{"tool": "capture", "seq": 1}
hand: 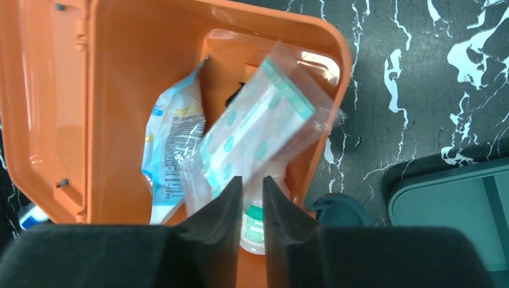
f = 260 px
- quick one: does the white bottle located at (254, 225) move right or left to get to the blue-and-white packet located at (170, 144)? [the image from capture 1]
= left
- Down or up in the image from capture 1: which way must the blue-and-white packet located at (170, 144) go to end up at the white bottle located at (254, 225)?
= down
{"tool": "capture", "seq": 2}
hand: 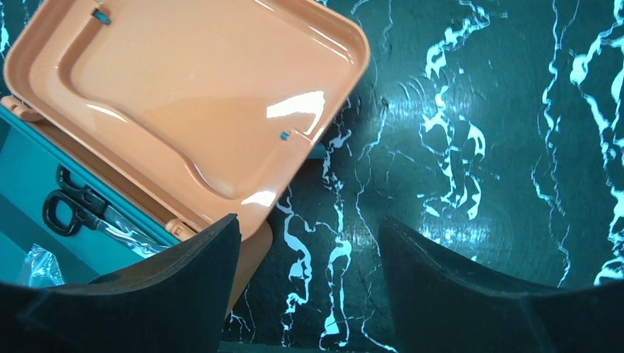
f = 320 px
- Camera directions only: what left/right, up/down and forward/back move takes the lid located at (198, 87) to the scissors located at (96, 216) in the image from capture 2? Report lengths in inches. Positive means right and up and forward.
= -2.8, -3.6, 0.0
